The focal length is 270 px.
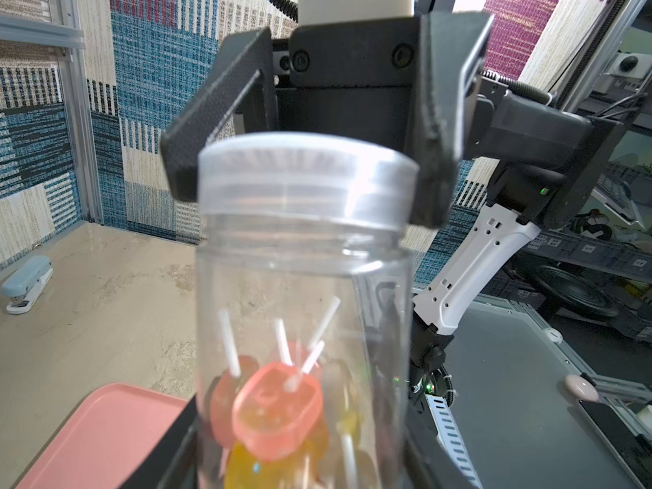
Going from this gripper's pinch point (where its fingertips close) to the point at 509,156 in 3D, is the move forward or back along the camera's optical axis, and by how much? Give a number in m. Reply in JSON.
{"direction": "forward", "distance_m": 0.204}

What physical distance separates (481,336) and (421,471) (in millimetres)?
740

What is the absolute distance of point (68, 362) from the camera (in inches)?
14.71

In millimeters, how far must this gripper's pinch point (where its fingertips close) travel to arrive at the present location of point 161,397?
387

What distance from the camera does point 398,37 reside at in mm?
103

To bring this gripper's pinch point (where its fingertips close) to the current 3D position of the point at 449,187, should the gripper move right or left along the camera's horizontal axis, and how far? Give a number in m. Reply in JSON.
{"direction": "right", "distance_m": 0.035}

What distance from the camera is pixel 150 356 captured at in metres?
0.417

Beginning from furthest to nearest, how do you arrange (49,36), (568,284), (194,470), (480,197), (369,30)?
(568,284)
(480,197)
(49,36)
(369,30)
(194,470)

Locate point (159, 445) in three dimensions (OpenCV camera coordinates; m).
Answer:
(-0.041, 0.046, 0.064)

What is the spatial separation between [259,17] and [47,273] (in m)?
0.595

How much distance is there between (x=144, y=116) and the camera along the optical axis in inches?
22.68

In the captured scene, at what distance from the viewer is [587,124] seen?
319 mm

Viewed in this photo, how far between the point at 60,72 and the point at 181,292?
493 millimetres

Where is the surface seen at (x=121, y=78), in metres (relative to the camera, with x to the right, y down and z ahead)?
(-0.439, -0.333, 0.538)

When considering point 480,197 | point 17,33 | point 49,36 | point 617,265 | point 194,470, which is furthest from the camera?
point 617,265

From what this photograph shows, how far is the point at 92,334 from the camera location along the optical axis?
415mm

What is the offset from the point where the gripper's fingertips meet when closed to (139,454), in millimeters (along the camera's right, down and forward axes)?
(-217, 191, 222)

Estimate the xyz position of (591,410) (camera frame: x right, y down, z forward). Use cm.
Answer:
(51.7, 30.6, 59.8)

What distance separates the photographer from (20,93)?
44.1 centimetres

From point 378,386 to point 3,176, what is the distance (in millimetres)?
725

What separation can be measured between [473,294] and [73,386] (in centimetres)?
57.9

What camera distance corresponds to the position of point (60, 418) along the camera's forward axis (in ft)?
1.056

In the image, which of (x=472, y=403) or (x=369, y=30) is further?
(x=472, y=403)

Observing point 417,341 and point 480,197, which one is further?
point 480,197

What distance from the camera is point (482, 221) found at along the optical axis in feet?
1.344

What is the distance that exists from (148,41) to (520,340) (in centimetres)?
105.6

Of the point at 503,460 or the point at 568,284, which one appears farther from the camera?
the point at 568,284
